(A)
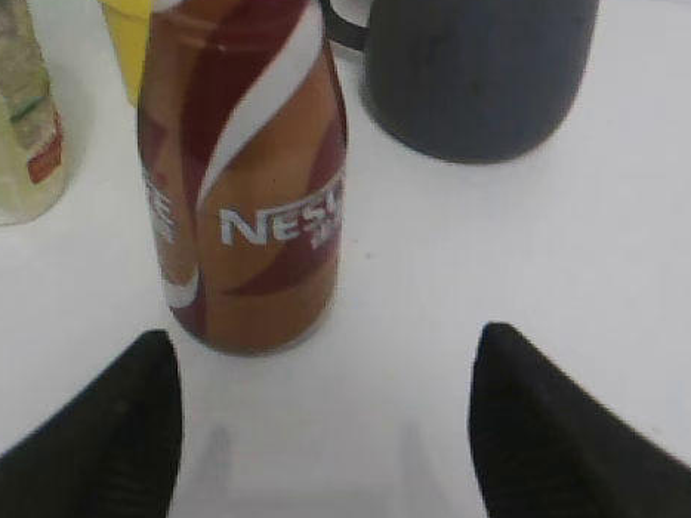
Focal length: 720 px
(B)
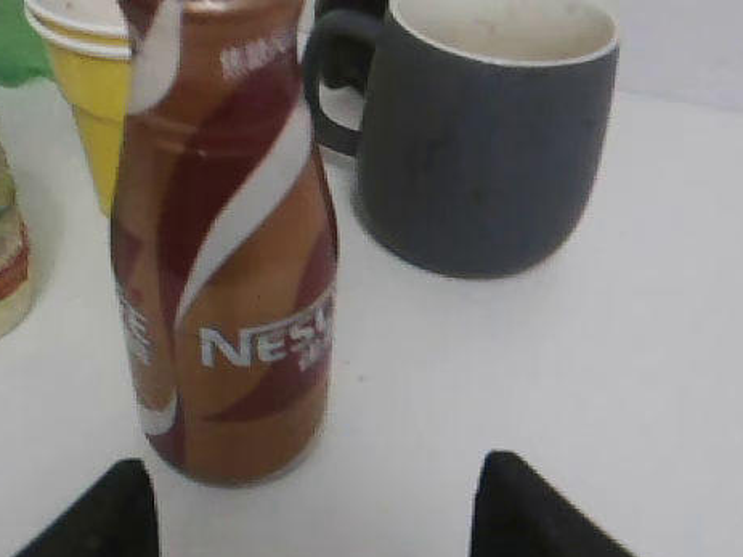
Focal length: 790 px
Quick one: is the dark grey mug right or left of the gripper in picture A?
right
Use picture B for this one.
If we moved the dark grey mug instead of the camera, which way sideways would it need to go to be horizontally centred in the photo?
left
